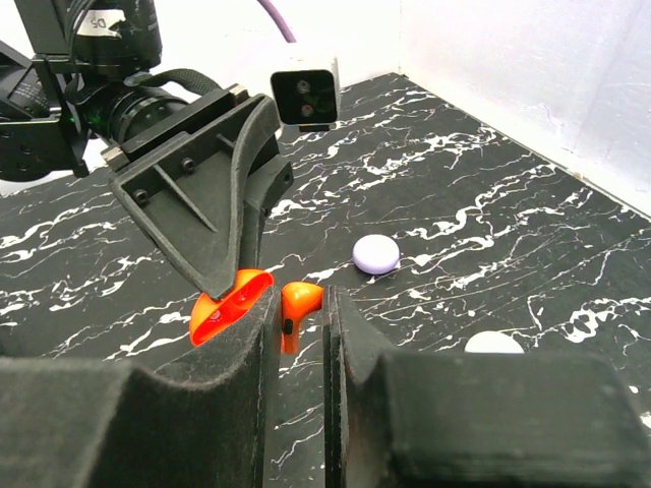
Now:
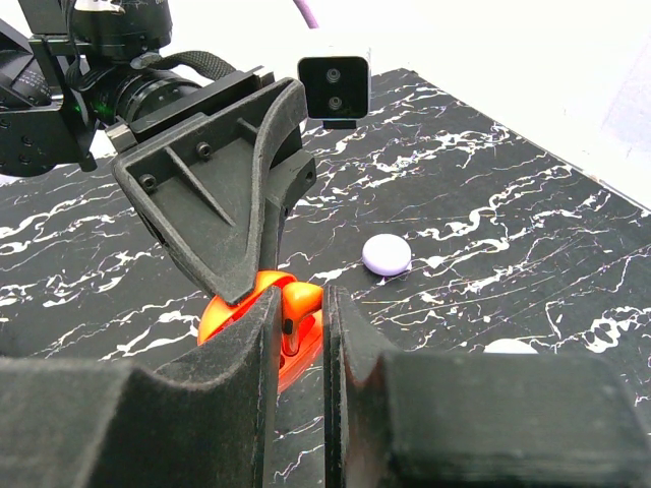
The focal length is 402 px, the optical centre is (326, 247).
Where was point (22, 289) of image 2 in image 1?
[30, 294]
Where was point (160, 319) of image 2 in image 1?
[160, 320]
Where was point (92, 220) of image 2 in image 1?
[94, 227]
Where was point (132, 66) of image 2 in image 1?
[125, 84]
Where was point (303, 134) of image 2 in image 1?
[293, 140]
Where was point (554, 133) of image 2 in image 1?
[539, 133]
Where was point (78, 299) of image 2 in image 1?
[83, 303]
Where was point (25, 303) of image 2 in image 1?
[33, 308]
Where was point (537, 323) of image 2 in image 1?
[519, 316]
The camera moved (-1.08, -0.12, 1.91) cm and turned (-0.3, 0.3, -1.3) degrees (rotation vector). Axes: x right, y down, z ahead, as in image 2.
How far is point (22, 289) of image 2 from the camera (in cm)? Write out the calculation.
Same point in image 1: (30, 294)
Lens distortion: small
Without the rotation = (30, 294) rotated by (0.3, -0.3, 1.3) degrees = (26, 285)
Parallax in x = 26 - 22 = 4 px, too small to triangulate
Depth by eye ≈ 42.5 cm
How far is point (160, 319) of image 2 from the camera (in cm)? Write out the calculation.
Same point in image 1: (160, 320)
Lens distortion: small
Without the rotation = (160, 320) rotated by (0.3, -0.3, 1.3) degrees = (156, 314)
Parallax in y = 314 - 319 = -5 px, too small to triangulate
Depth by eye ≈ 38.6 cm
